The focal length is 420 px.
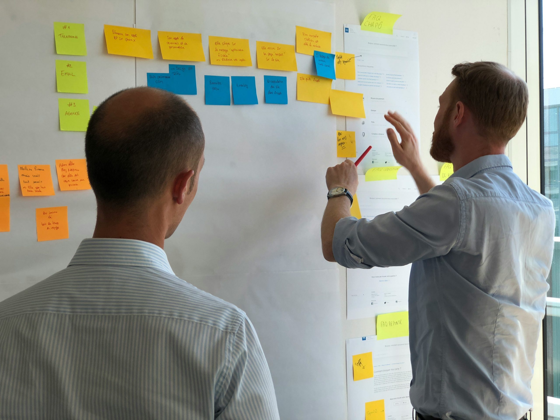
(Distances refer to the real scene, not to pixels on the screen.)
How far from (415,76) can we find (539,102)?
0.70 m

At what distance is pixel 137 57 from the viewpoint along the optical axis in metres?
1.24

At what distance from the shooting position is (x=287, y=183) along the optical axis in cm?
142

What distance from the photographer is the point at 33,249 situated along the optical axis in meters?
1.14

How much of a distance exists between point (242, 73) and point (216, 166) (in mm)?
319

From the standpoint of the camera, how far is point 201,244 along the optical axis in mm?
1311

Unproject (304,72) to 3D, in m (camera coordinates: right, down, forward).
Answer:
(0.08, -0.48, 1.44)

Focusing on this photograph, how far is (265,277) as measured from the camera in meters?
1.38

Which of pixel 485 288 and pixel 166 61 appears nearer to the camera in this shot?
pixel 485 288

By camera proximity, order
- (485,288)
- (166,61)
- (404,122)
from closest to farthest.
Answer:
1. (485,288)
2. (166,61)
3. (404,122)

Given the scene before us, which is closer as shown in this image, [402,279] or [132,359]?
[132,359]

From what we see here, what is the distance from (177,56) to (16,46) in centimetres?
42

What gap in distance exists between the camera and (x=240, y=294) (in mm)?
1348

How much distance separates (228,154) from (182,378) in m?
0.84

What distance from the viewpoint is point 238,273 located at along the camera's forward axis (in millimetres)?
1348

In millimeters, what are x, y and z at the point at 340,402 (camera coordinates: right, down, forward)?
(213, 680, 1469)

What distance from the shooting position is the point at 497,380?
1061mm

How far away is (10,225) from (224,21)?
87 centimetres

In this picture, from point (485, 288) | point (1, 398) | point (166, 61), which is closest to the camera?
point (1, 398)

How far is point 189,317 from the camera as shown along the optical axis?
63cm

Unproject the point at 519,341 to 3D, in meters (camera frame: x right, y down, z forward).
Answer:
(0.64, 0.35, 1.10)

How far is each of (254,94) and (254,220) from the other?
416 millimetres

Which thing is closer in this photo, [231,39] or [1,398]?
[1,398]
